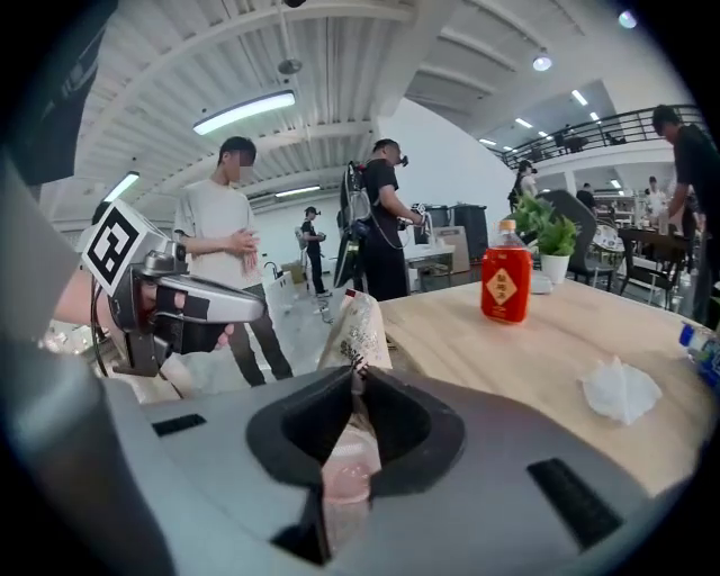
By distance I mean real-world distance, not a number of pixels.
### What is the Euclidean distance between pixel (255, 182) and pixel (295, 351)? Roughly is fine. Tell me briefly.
approx 163 inches

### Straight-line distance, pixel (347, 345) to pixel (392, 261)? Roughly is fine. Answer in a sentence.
My estimate is 41 inches.

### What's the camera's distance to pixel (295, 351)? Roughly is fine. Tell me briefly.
Depth: 61 inches.

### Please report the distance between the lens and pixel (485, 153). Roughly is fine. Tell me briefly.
About 107 inches from the camera.

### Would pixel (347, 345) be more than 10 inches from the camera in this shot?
No.

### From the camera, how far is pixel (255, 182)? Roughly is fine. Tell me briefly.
Depth: 135 inches.

